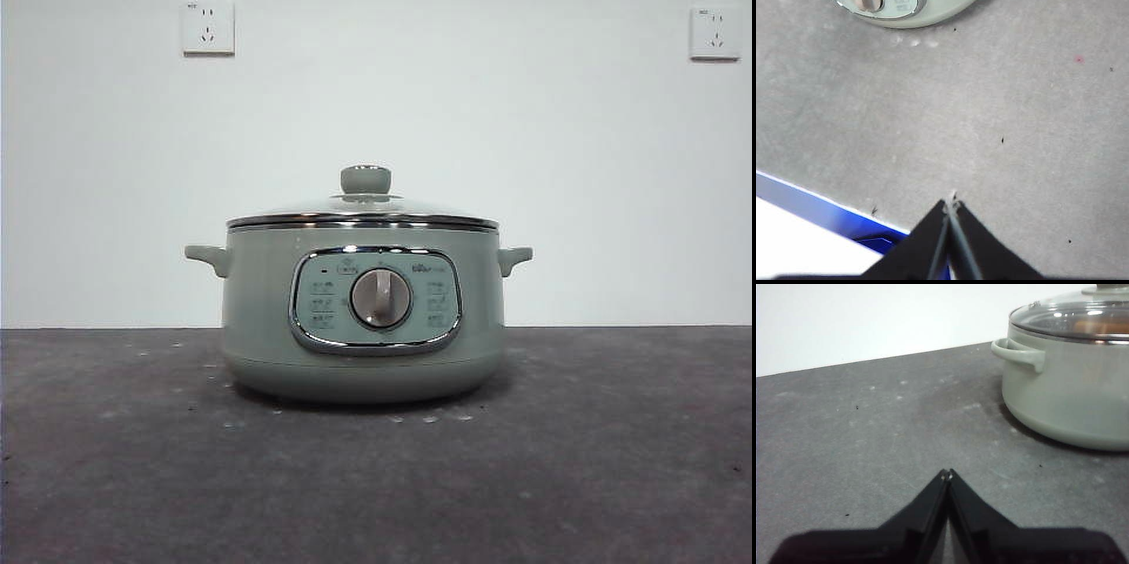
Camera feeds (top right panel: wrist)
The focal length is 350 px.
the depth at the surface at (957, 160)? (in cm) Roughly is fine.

39 cm.

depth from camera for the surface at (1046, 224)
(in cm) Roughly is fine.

35 cm.

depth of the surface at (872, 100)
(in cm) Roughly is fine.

44 cm.

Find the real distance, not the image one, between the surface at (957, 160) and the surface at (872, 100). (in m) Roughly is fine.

0.13 m.

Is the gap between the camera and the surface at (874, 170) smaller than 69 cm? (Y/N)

Y.

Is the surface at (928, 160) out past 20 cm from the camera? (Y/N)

Y.

